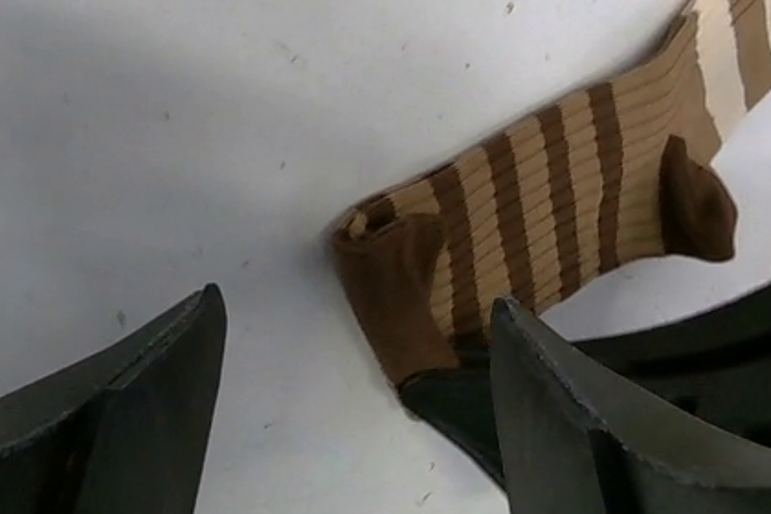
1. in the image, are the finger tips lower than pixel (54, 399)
no
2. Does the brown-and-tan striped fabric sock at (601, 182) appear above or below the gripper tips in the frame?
above
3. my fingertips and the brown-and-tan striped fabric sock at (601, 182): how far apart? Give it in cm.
14.9
